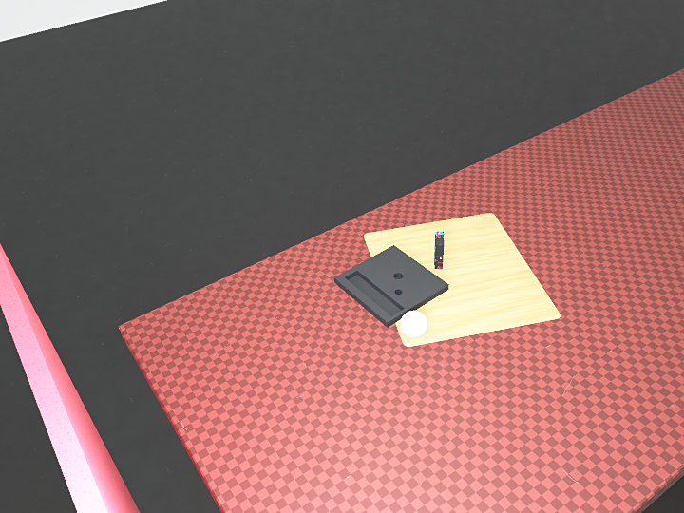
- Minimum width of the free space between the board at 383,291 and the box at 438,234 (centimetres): 1.8 cm
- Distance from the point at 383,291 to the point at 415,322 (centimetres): 11.2 cm
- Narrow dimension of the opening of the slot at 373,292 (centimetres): 2.8 cm
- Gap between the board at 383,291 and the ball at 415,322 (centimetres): 1.7 cm
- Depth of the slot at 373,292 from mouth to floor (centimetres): 1.0 cm
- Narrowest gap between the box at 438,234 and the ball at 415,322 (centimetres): 13.7 cm
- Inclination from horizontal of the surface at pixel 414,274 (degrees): 0 deg
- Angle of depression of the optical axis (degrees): 40 deg
